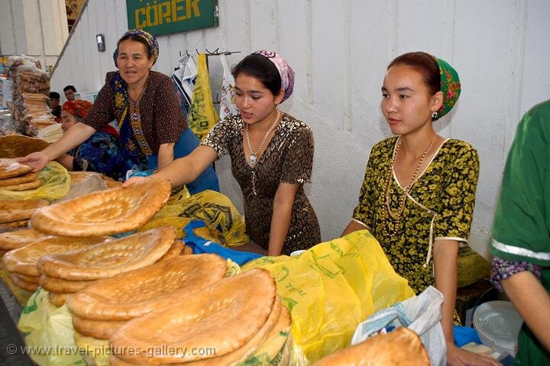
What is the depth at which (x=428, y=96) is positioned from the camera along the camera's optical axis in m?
1.77

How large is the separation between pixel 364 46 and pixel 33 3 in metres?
11.0

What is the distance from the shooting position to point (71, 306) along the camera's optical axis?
1044 millimetres

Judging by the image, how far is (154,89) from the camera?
114 inches

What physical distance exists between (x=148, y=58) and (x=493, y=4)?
6.75 ft

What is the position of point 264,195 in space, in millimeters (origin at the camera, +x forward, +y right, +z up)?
(2381, -55, -69)

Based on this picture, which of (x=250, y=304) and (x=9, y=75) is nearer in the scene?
(x=250, y=304)

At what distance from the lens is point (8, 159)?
8.18 feet

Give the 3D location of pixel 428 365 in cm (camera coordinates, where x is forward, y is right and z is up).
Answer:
(81, 28, -33)

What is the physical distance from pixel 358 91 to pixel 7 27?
37.5 ft

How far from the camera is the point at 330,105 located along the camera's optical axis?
3566 millimetres

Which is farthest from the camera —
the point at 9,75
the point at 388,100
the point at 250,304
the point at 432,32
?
the point at 9,75

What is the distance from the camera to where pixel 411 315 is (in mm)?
1155

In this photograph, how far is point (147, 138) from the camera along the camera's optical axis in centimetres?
298

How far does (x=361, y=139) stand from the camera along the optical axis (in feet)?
11.0

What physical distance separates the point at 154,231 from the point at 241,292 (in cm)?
55

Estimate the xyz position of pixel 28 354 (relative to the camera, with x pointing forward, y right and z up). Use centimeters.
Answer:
(131, -71, -50)

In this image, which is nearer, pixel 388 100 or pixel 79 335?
pixel 79 335

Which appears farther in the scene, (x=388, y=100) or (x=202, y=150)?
(x=202, y=150)

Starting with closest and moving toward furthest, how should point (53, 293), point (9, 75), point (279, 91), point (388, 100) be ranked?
point (53, 293) → point (388, 100) → point (279, 91) → point (9, 75)

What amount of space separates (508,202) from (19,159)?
2423mm

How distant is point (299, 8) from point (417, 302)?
3.06m

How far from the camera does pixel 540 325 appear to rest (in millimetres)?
1018
